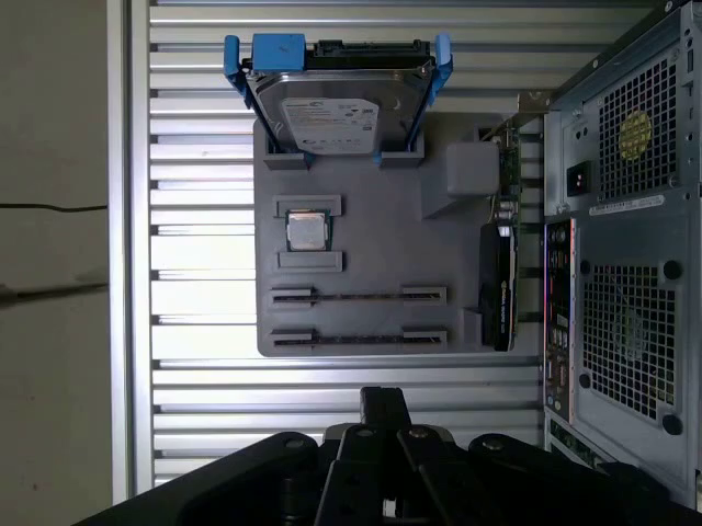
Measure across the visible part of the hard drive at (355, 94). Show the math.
Actual span ≈ 11.0 cm
Endpoints: (241, 94), (434, 95)
Span in the image = √((434 − 241)² + (95 − 94)²) = 193 px
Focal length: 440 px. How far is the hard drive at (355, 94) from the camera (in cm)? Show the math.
Distance from the camera = focal length × actual span / span in the image = 440 × 11.0 / 193 = 25.1 cm
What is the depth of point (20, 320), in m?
1.143
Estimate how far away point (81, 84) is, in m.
1.148
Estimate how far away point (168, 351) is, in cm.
37.8
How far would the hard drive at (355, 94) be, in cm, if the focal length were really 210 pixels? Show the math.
Distance from the camera = focal length × actual span / span in the image = 210 × 11.0 / 193 = 12.0 cm
